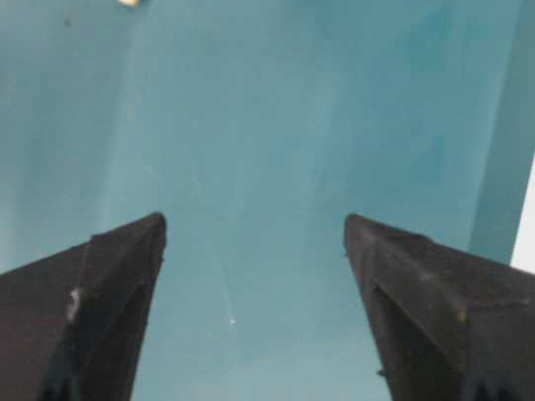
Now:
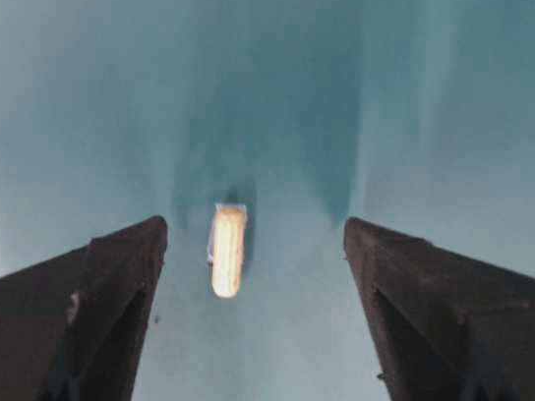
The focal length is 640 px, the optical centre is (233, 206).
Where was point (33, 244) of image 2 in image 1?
out of view
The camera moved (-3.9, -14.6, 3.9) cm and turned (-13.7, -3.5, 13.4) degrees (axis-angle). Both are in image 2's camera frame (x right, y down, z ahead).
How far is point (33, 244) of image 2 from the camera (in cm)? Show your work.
Match in image 1: out of view, so can't triangulate
Estimated depth ≈ 16.0 cm
